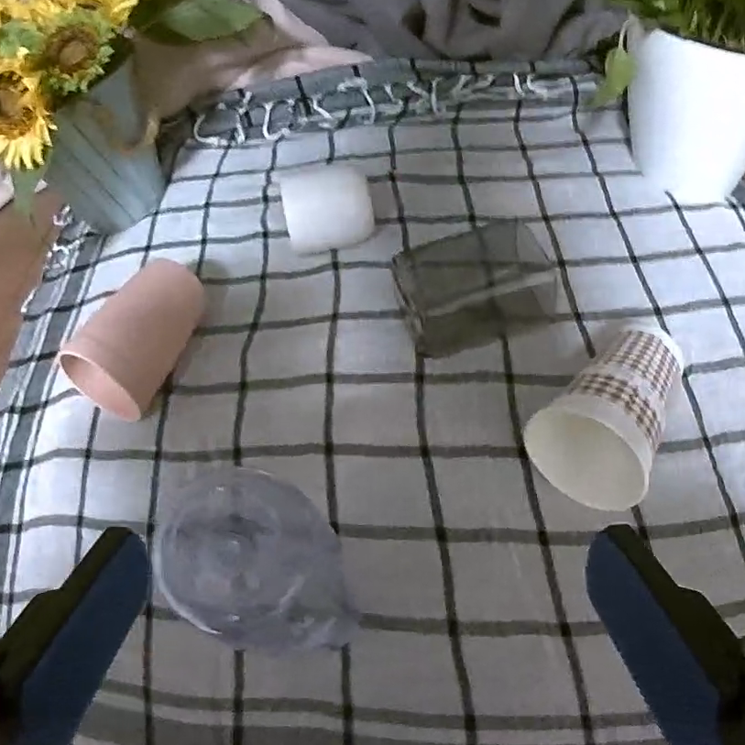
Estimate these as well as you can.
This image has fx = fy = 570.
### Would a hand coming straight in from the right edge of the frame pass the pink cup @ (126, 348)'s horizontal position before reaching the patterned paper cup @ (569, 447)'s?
no

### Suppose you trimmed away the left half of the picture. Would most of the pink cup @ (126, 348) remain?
no

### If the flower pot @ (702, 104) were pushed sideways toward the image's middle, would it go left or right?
left

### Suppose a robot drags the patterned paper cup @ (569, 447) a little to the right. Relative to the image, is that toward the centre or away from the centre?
away from the centre

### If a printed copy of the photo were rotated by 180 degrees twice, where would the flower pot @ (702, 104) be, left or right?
right

